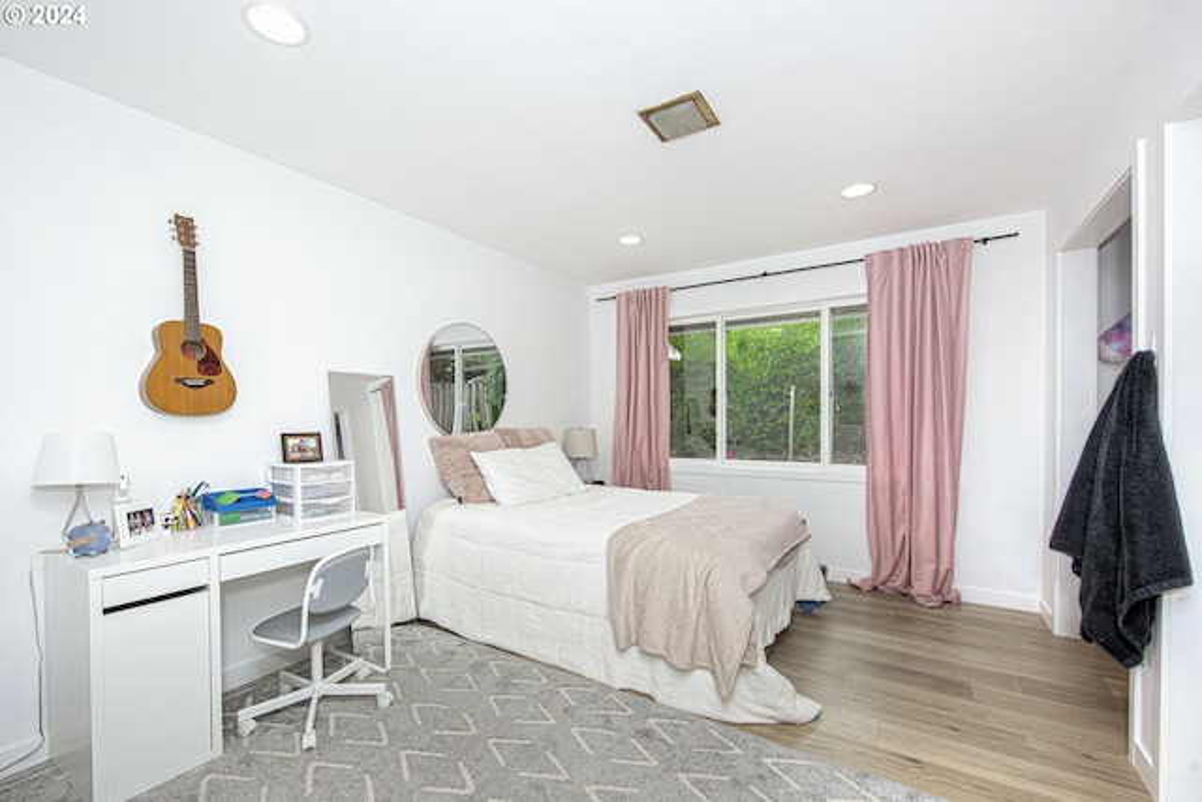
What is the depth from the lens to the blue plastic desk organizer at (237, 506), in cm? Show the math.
Edges: (200, 510), (276, 503)
True size across the line of sight ≈ 33.5 cm
Apparent size = √((276 − 200)² + (510 − 503)²) = 76 px
Focal length ≈ 530 px
Depth = focal length × true size / apparent size = 530 × 33.5 / 76 = 233.6 cm
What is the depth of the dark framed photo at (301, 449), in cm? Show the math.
Edges: (280, 448), (323, 448)
True size across the line of sight ≈ 21.4 cm
Apparent size = 323 − 280 = 43 px
Depth = focal length × true size / apparent size = 530 × 21.4 / 43 = 263.8 cm
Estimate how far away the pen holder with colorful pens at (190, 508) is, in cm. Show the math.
Edges: (199, 481), (191, 530)
True size across the line of sight ≈ 20.9 cm
Apparent size = √((199 − 191)² + (530 − 481)²) = 50 px
Depth = focal length × true size / apparent size = 530 × 20.9 / 50 = 221.5 cm
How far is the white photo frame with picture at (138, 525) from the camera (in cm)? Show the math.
Edges: (113, 524), (162, 524)
True size across the line of sight ≈ 18.4 cm
Apparent size = 162 − 113 = 49 px
Depth = focal length × true size / apparent size = 530 × 18.4 / 49 = 199.0 cm
